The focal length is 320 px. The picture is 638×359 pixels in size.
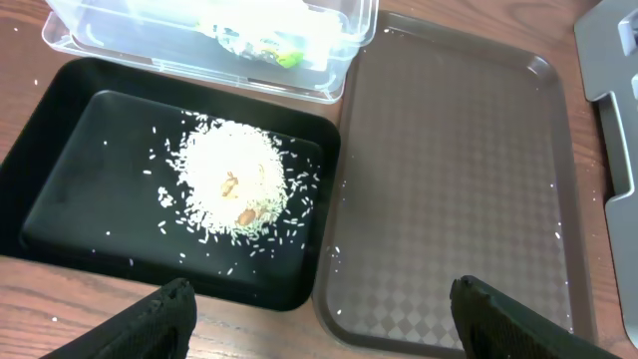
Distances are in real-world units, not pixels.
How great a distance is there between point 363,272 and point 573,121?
378mm

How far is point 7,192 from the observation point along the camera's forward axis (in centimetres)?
27.2

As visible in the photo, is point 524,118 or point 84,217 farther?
point 524,118

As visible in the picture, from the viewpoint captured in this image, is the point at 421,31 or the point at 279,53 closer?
the point at 279,53

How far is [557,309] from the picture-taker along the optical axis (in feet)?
1.148

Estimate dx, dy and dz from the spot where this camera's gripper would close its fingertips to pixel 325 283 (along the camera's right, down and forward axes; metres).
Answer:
(0.005, 0.067, 0.220)

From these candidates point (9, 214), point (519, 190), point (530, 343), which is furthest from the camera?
point (519, 190)

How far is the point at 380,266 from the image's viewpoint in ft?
1.084

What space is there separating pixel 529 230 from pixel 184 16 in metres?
0.432

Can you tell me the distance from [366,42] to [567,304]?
1.167 feet

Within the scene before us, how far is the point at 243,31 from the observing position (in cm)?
30.7

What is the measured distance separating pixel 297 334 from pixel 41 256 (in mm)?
235

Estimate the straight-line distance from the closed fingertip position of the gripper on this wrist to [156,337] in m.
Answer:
0.043

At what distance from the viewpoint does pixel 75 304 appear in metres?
0.274

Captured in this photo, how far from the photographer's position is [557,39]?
0.501 meters

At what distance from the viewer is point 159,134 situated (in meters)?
0.334

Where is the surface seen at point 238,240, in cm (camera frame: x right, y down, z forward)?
(-8.0, 5.9, 31.3)

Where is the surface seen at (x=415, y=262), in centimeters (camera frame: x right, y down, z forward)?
(9.8, 8.6, 33.8)

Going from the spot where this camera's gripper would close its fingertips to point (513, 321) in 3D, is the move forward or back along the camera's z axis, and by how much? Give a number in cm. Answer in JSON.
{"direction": "back", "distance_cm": 2.8}

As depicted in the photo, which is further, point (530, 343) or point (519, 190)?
point (519, 190)

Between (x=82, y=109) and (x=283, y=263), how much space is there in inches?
10.18

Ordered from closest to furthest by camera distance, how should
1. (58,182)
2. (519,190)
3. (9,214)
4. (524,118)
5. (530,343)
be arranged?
(530,343) → (9,214) → (58,182) → (519,190) → (524,118)

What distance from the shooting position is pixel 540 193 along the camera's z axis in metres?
0.396

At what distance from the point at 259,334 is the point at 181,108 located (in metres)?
0.243

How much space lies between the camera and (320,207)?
334 millimetres

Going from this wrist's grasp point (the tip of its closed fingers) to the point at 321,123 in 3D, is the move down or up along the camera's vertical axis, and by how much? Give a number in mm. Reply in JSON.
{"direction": "up", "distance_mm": 92}

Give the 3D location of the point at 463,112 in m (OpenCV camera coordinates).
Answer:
(0.182, -0.088, 0.416)
